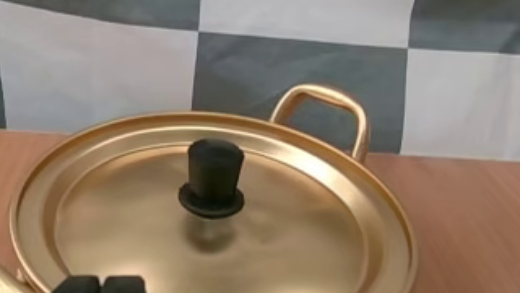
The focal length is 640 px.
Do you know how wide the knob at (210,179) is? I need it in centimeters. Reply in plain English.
I'd say 2.1 centimetres.
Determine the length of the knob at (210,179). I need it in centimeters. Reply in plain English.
It's 3.3 centimetres long.
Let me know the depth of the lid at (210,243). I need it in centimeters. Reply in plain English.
Roughly 24.8 centimetres from the viewpoint.
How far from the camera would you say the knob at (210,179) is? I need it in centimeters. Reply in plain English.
Its depth is about 25.6 centimetres.
